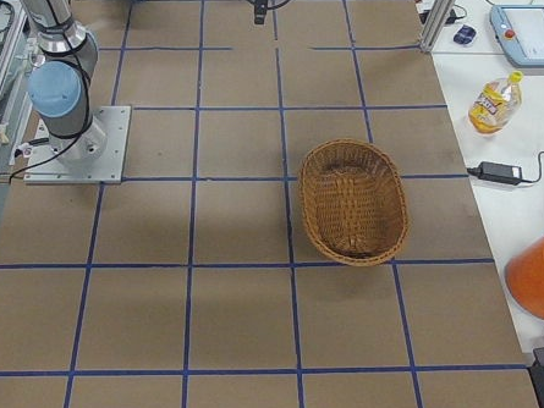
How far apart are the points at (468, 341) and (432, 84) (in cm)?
75.6
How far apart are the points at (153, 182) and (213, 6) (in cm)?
71.2
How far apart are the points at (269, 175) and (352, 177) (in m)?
0.215
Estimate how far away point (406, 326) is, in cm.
98.5
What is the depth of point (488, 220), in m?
1.203
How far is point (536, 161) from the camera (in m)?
1.297
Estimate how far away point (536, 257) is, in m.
0.993
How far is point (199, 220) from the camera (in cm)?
111.9
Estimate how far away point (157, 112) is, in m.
1.294
